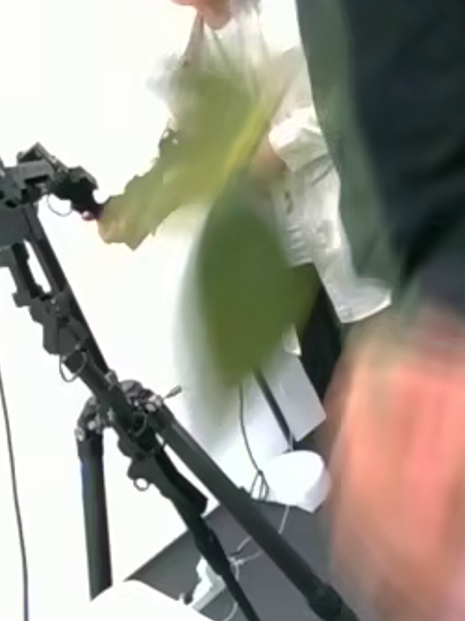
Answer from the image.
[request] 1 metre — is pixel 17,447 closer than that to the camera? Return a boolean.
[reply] false
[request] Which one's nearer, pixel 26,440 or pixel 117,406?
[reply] pixel 117,406
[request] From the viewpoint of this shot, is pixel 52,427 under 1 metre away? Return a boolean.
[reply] false
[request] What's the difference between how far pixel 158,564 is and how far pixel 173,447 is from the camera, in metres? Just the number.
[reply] 1.39
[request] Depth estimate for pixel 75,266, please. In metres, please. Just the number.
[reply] 2.33
